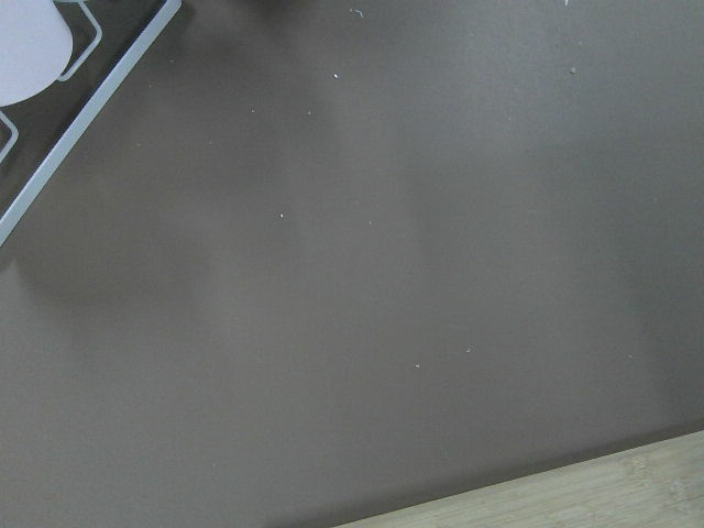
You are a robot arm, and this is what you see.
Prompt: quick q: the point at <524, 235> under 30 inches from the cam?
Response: Yes

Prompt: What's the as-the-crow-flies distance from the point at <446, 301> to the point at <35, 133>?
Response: 11.2 inches

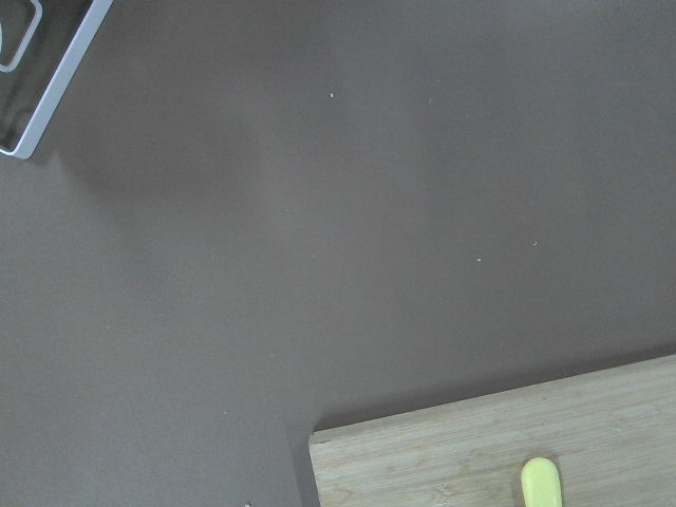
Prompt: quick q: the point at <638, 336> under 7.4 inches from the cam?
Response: No

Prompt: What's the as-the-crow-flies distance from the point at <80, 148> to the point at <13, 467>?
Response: 7.8 inches

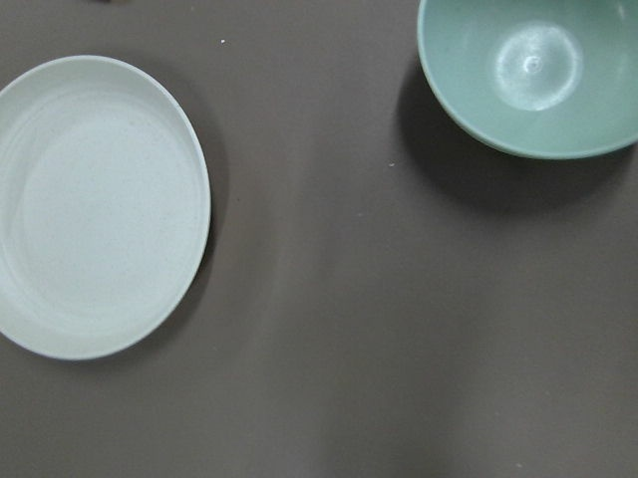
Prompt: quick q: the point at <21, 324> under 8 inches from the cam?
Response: No

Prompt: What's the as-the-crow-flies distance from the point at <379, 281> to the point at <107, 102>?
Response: 9.4 inches

